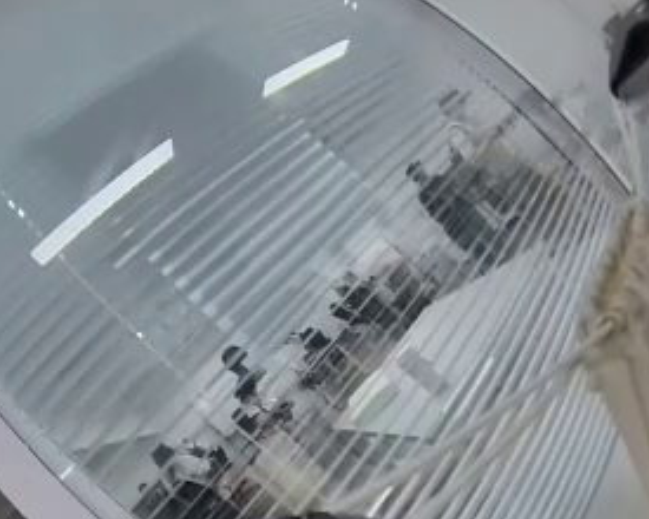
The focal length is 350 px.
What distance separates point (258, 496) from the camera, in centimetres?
30.5 centimetres
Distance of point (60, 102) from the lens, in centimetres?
44.2 centimetres
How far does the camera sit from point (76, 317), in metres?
0.329 metres
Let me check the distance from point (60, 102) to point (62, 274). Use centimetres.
28.3 centimetres
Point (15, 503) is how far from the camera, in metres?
0.204 metres
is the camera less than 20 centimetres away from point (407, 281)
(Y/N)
N
